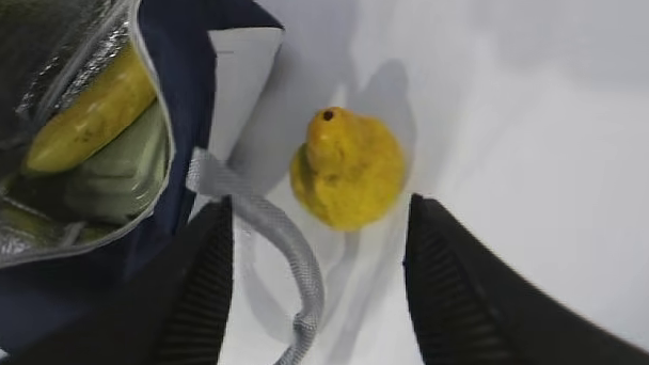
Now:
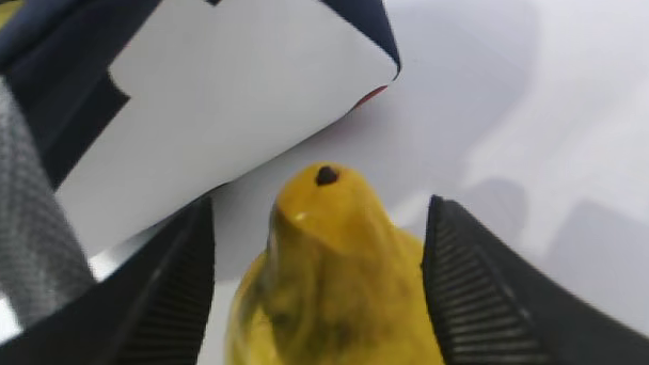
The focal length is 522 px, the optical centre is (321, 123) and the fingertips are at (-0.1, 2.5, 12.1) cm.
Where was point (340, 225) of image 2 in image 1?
[343, 132]
